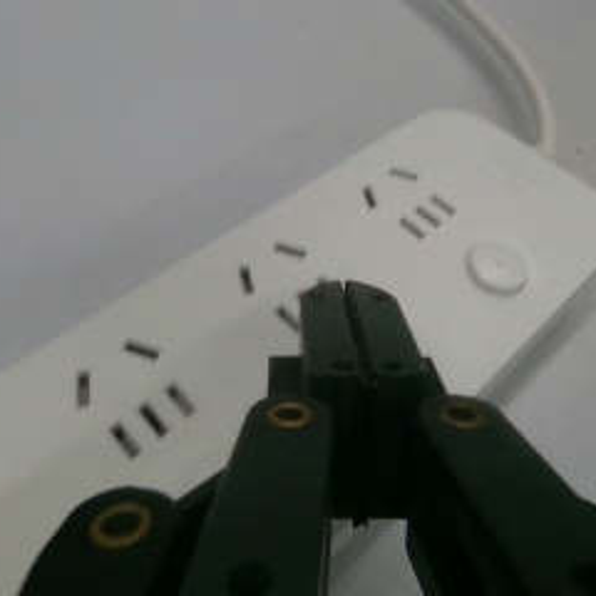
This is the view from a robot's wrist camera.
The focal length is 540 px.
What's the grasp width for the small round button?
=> It's about 0.6 inches across.
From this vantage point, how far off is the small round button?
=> Somewhere near 5.1 inches.
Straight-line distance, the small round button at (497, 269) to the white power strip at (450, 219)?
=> About 0.7 inches.
